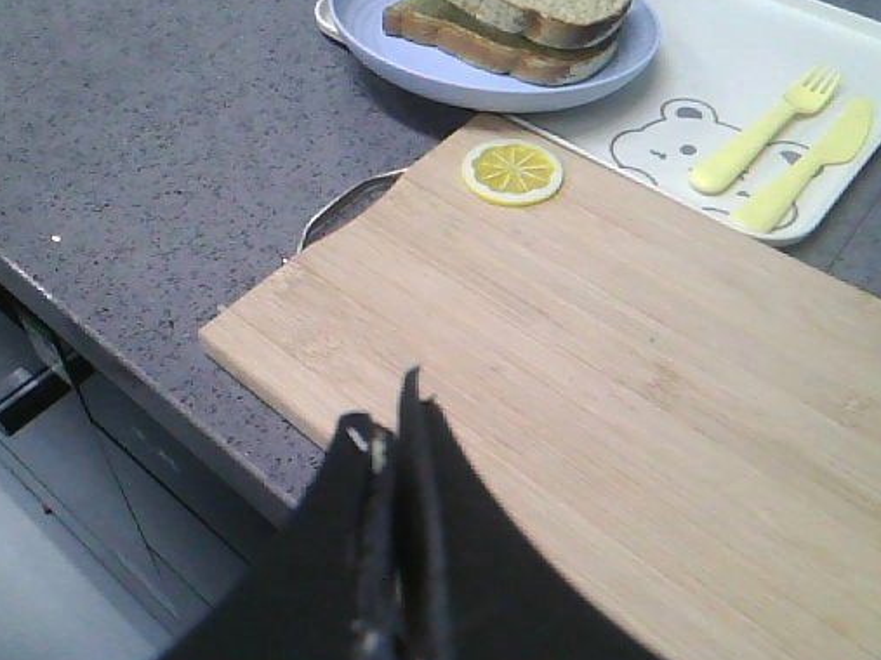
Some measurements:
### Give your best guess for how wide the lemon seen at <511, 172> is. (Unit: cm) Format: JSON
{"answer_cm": 5.9}

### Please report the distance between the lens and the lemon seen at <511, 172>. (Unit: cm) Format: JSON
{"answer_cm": 49.3}

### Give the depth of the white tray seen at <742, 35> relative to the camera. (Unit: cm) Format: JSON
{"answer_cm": 62.2}

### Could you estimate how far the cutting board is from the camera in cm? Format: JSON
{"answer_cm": 38.1}

